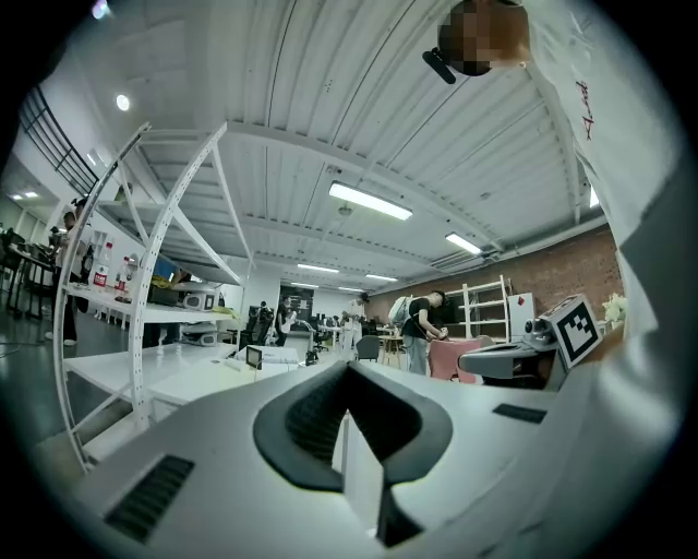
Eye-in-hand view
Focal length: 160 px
In this image, is the spot at pixel <296, 140> over 2.4 metres away from the camera?
Answer:
No.
In this image, is the spot at pixel <413, 223> over 1 metre away from the camera?
Answer:
Yes.
In this image, is the spot at pixel <243, 221> over 1.3 metres away from the camera?
Answer:
Yes.
In this image, is the spot at pixel <254, 336> over 4.3 metres away from the camera?
Answer:
No.
In this image, is the spot at pixel <453, 209> over 3.9 metres away from the camera?
Answer:
No.
In this image, is the spot at pixel <409, 286> over 2 metres away from the camera?
Answer:
Yes.
